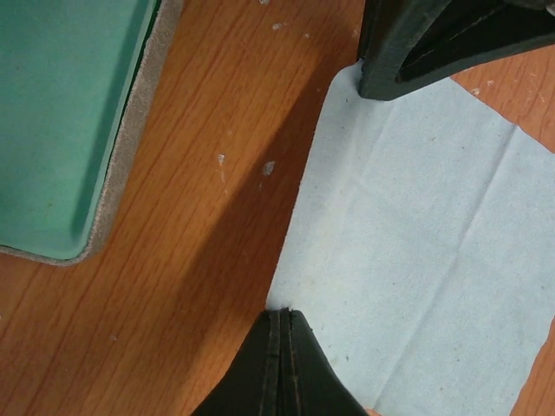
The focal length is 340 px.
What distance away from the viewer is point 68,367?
0.118 metres

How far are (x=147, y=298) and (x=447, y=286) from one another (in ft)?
0.389

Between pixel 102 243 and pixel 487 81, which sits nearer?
pixel 102 243

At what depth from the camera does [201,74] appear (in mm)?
128

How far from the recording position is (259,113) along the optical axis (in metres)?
0.131

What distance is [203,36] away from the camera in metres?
0.129

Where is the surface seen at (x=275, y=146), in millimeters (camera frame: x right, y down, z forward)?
(0, -24, 132)

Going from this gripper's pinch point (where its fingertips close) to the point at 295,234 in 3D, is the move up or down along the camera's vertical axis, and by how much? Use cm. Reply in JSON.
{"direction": "up", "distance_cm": 2.5}

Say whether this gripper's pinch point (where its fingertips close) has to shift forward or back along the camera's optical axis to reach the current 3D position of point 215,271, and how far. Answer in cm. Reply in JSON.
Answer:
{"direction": "forward", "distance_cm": 3.2}

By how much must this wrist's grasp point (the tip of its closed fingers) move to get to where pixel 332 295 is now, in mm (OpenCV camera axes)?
(21, -1, 36)

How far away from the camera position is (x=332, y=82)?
0.436 ft

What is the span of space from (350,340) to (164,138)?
0.344 feet

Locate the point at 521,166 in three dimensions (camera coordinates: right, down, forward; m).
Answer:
(0.108, -0.019, 0.147)

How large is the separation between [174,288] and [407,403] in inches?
4.07

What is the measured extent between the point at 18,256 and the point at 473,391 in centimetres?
18.4

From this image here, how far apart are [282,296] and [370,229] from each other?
0.143 feet

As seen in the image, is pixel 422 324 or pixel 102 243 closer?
pixel 102 243

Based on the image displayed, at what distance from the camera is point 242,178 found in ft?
0.425

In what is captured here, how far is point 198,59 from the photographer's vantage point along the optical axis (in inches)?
5.06

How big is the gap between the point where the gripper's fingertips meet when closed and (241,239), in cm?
4.3

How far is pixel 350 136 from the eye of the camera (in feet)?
0.438

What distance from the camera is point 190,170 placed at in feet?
0.416

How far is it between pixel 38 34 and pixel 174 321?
111mm

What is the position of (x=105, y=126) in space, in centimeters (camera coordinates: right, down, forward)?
(-6.1, -3.0, 12.1)

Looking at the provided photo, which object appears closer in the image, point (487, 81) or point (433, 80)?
point (433, 80)
